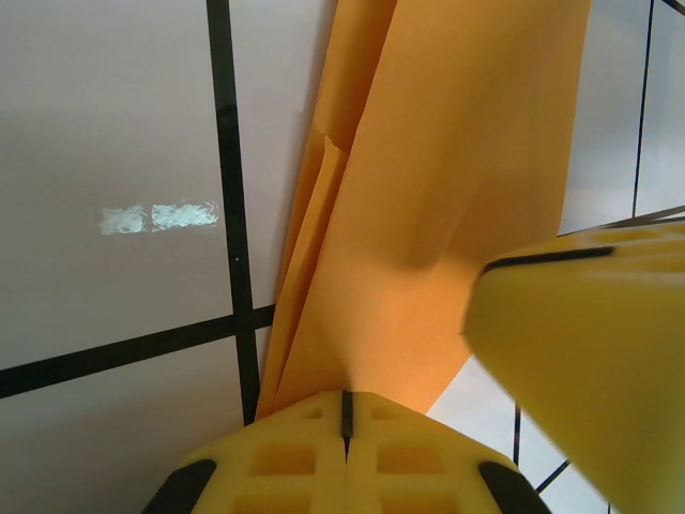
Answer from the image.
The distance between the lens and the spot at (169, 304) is 7 centimeters.
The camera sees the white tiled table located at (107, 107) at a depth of 6 centimeters.
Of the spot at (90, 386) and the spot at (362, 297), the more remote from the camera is the spot at (362, 297).
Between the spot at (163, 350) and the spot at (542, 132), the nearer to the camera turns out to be the spot at (163, 350).
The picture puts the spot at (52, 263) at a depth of 6 centimeters.
